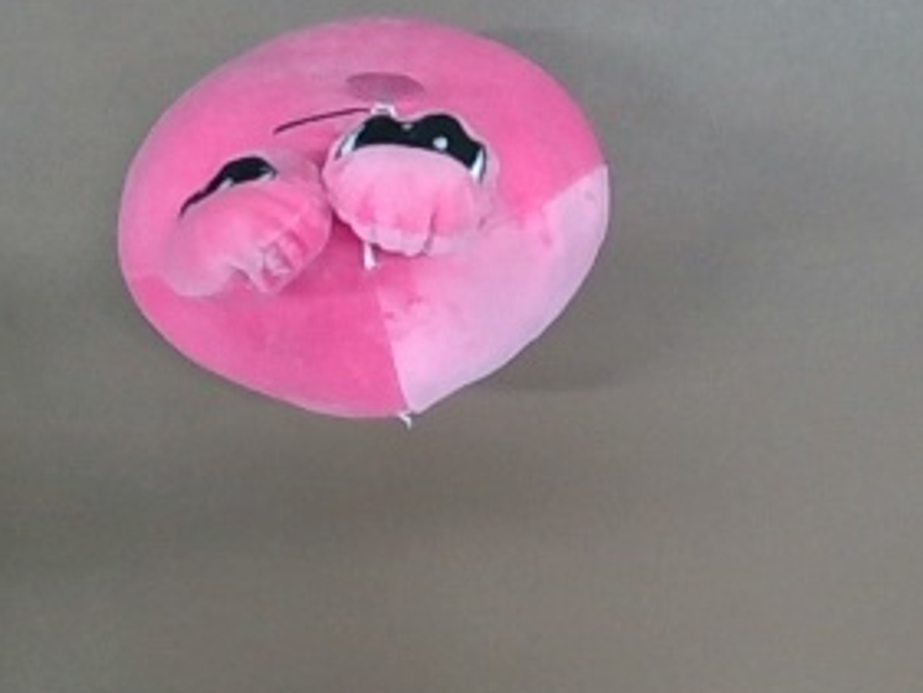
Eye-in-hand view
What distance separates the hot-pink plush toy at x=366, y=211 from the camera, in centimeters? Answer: Approximately 39.2 cm.
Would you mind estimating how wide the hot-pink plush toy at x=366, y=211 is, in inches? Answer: Approximately 6.6 in.
